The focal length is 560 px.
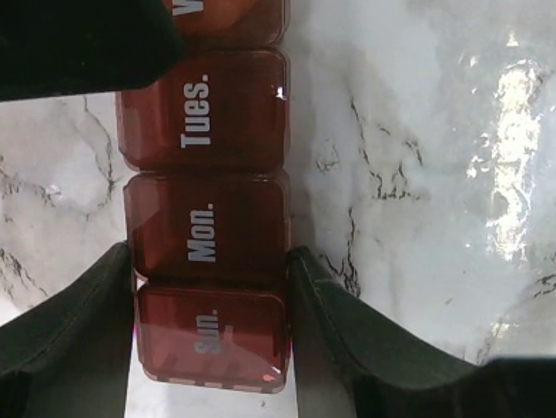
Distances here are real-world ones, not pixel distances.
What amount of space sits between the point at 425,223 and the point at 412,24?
0.164 ft

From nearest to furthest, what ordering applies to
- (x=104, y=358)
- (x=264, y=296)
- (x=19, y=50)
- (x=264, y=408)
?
(x=19, y=50), (x=104, y=358), (x=264, y=296), (x=264, y=408)

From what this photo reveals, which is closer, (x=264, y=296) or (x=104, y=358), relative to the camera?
(x=104, y=358)

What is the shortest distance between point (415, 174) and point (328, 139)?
0.02 metres

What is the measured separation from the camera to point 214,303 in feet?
0.44

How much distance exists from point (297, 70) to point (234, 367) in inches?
2.99

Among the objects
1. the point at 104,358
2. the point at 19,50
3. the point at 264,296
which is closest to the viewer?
the point at 19,50

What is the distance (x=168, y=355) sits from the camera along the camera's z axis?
14.2 centimetres

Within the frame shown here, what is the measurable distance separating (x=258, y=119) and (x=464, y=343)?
8.6 cm

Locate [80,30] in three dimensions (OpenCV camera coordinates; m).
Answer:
(-0.033, -0.029, 0.089)

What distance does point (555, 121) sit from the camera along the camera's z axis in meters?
0.14

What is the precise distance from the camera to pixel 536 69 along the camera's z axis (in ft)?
0.44

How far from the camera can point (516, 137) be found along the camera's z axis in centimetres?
13.8

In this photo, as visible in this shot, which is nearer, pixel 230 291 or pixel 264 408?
pixel 230 291

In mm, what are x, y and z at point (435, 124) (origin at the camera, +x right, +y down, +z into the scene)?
(39, -21, 140)

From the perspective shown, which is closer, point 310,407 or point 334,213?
point 310,407

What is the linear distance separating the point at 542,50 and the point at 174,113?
3.39 inches

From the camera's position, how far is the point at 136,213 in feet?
0.44

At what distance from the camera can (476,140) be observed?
14.0 centimetres

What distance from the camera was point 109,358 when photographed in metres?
0.11

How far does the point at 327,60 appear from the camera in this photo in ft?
0.46

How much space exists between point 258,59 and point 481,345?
9.9 cm

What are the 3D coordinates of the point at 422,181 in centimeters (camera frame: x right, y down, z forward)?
(3.7, -0.7, 14.5)
